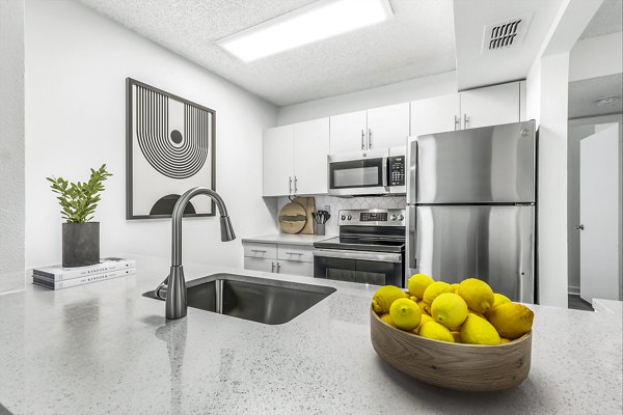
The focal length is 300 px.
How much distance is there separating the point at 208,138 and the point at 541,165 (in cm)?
266

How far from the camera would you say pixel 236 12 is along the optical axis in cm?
200

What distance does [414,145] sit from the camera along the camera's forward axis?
2.22 metres

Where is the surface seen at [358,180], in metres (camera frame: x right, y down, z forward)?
(0.45, -0.26, 2.85)

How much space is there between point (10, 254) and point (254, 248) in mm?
2184

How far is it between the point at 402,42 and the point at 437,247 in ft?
5.41

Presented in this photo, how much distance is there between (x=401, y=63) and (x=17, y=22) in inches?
103

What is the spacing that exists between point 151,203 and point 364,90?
8.16 feet

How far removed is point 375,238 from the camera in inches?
118

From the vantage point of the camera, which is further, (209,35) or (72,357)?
(209,35)

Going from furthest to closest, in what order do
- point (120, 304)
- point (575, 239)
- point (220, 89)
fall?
point (575, 239)
point (220, 89)
point (120, 304)

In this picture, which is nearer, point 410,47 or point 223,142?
point 410,47

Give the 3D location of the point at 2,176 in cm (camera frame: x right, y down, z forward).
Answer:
(-111, -11, 107)

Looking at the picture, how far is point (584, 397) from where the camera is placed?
49cm

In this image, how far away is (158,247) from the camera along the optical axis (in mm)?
2369

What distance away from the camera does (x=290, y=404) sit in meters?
0.48

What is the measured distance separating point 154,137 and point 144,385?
2214 millimetres

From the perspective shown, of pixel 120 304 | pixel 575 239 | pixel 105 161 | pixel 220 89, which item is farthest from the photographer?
pixel 575 239

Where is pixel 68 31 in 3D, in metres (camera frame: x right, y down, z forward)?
(-1.52, -1.10, 1.85)

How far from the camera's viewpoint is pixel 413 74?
9.71 feet

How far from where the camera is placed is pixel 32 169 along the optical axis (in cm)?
169

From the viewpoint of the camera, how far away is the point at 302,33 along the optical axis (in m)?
2.21

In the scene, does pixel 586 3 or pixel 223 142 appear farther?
pixel 223 142
